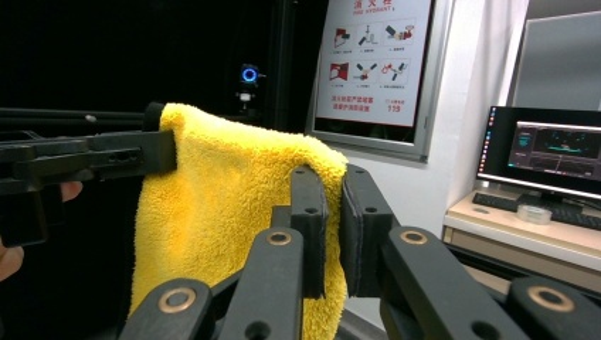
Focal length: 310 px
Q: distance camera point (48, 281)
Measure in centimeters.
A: 113.0 cm from the camera.
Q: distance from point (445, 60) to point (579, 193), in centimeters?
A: Close to 79.6 cm.
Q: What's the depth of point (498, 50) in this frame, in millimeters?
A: It's about 1335 mm away.
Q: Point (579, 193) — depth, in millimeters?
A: Roughly 1259 mm from the viewpoint.
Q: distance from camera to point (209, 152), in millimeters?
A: 164 mm.
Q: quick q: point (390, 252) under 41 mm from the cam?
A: no
